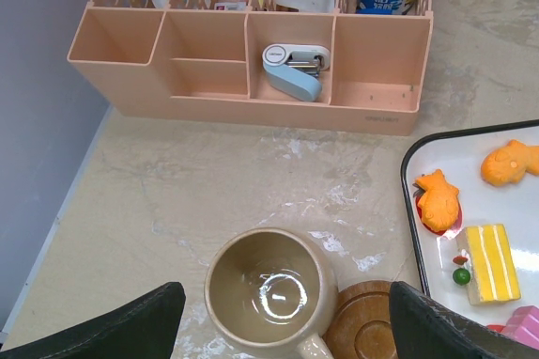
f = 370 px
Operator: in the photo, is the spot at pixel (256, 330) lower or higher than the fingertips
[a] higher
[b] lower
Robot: b
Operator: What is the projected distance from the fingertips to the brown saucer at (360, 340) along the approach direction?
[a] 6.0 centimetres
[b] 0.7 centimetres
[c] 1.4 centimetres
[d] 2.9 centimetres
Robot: a
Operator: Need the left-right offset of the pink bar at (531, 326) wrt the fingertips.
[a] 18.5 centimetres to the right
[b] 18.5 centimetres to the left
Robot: a
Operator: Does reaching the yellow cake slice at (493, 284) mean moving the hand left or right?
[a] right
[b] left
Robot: a
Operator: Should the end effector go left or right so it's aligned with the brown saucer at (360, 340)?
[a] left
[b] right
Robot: b
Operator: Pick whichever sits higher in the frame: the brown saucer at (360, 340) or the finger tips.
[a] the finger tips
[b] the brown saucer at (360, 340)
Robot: a
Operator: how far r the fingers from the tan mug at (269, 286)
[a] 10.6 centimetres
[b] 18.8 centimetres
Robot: b
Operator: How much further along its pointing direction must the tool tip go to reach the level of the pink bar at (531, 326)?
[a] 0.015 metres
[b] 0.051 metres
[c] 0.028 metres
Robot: b
